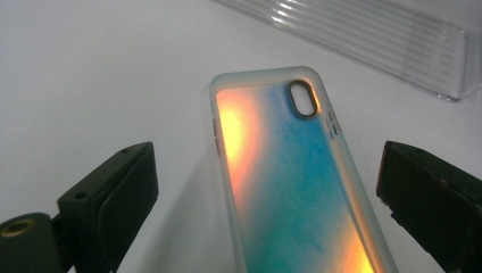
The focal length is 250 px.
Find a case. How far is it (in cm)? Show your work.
Location: (290, 171)
Edges: (224, 188), (355, 165)
Size in pixels = sqrt((355 - 224)^2 + (188 - 165)^2) = 133 px
True size: about 8.1 cm
Distance from the camera = focal length * true size / size in pixels = 250 * 8.1 / 133 = 15.2 cm
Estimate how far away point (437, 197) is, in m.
0.067
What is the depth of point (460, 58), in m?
0.205
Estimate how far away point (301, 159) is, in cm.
14.9
